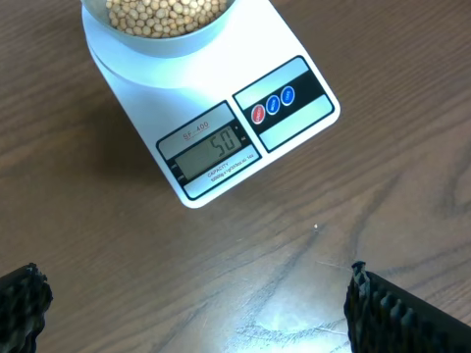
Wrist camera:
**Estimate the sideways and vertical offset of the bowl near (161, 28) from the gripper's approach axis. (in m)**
0.028 meters to the left / 0.067 meters up.

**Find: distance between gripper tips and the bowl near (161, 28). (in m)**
0.200 meters.

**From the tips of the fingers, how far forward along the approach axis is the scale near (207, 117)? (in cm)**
18.0 centimeters.

